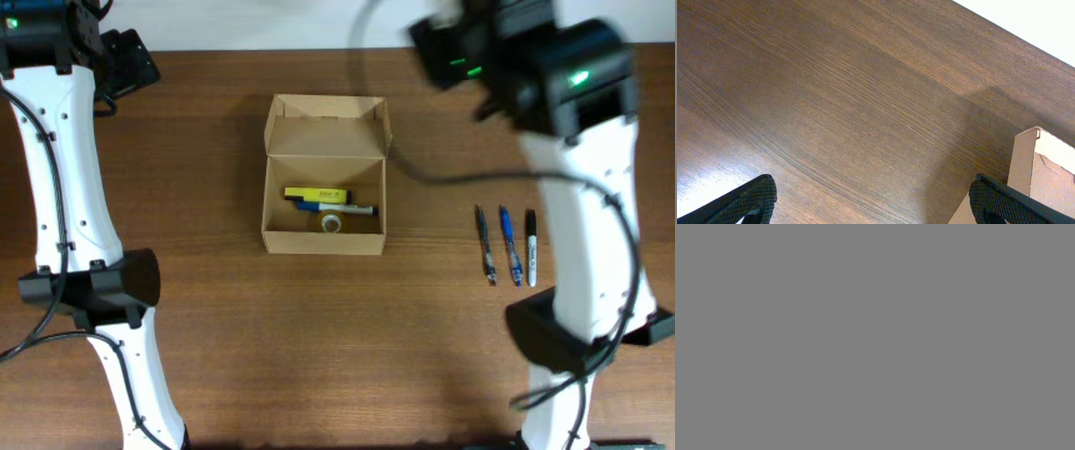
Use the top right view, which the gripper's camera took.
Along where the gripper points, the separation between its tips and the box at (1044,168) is 176 millimetres.
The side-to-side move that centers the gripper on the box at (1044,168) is 266 millimetres right.
